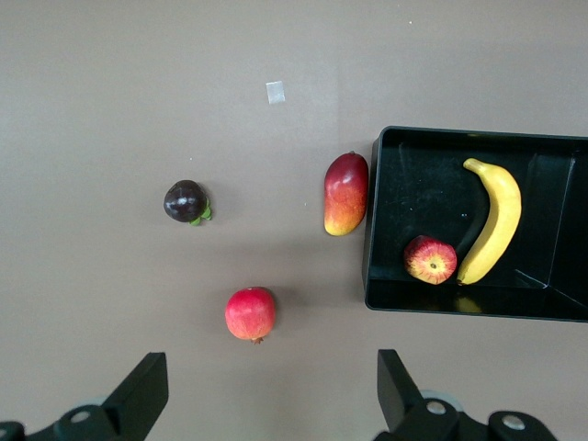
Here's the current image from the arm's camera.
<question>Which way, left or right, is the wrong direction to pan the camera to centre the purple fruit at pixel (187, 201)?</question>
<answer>right</answer>
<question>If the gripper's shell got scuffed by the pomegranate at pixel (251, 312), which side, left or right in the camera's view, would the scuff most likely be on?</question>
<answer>left</answer>
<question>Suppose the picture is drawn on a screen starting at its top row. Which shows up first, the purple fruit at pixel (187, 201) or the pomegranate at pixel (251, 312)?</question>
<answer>the purple fruit</answer>
